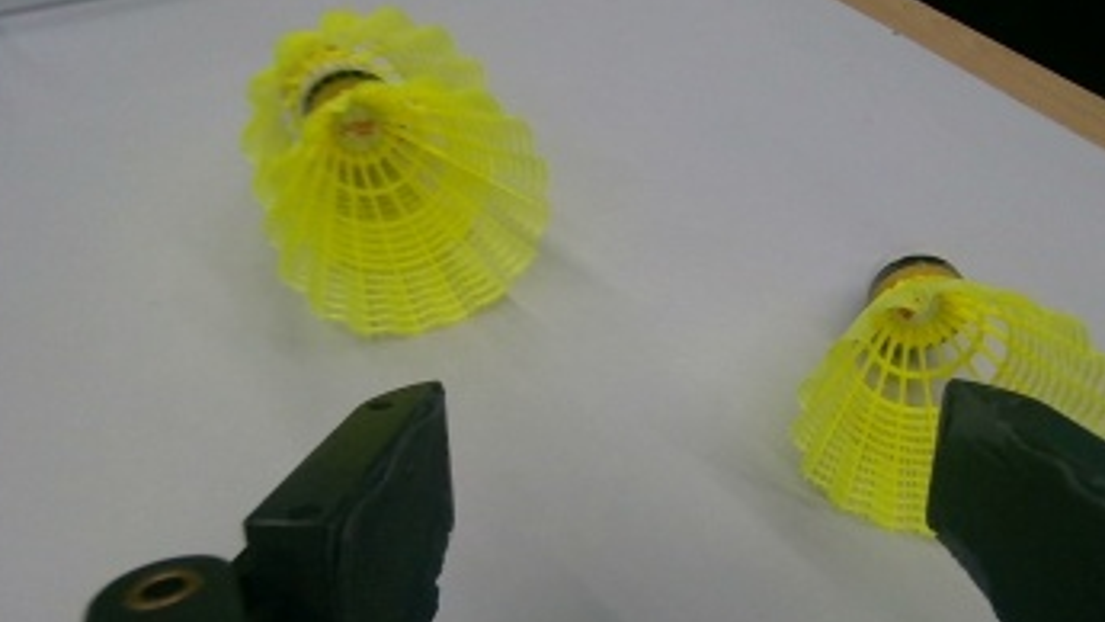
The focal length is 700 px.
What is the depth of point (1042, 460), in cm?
7.6
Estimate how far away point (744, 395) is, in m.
0.19
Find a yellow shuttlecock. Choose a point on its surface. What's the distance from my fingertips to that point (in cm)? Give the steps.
Where the fingertips would meet: at (684, 418), depth ≈ 11.2 cm
Yellow shuttlecock: at (398, 161), depth ≈ 19.8 cm
Ahead = object depth - fingertip depth = 19.8 - 11.2 = 8.6 cm
Right of the fingertips ≈ -7.4 cm
Down from the fingertips ≈ -6.8 cm
Total distance = √(ahead² + right² + down²) = √(8.6² + (-7.4)² + (-6.8)²) = 13.2 cm
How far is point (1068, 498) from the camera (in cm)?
7.2
